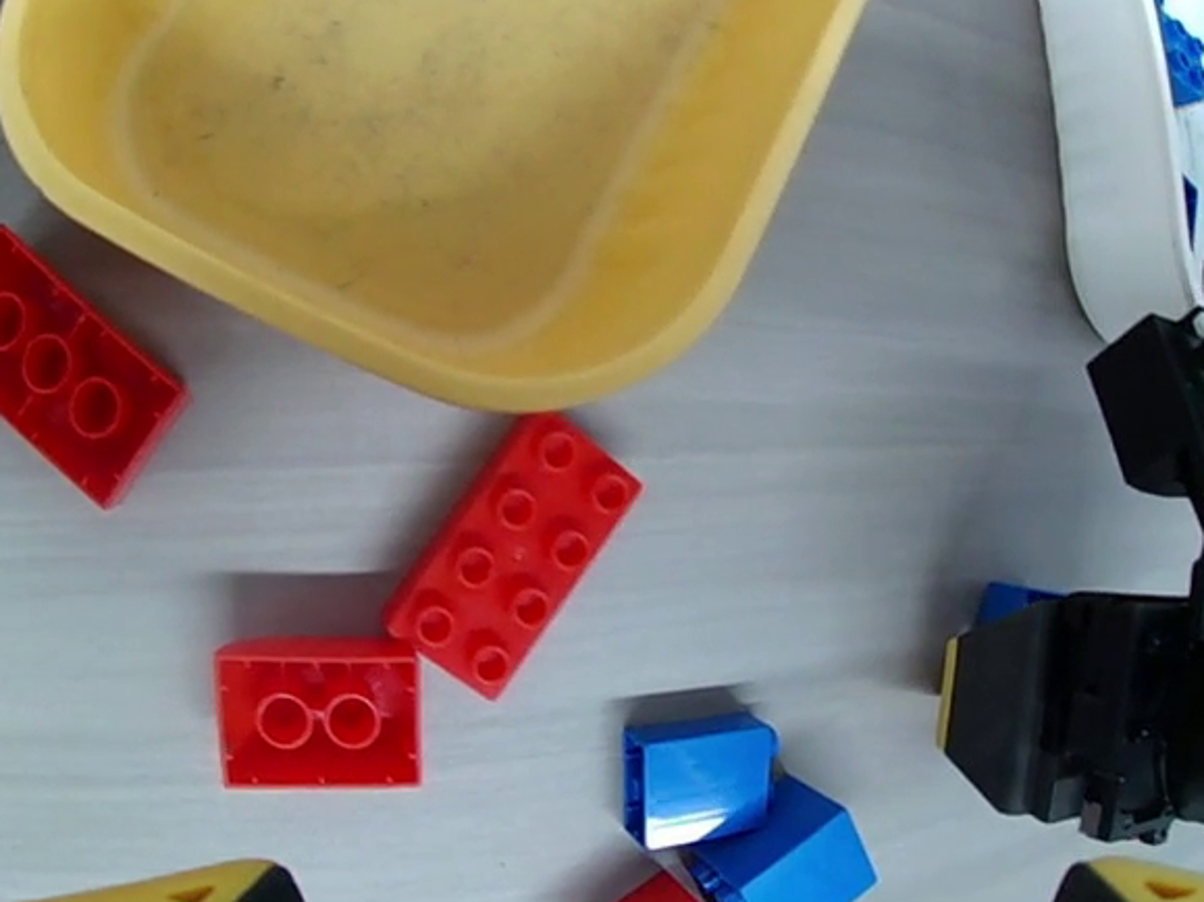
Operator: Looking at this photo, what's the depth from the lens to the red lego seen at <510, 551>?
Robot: ~199 millimetres
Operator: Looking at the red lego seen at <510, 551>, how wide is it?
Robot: ~33 millimetres
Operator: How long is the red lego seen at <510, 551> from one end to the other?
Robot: ~63 millimetres
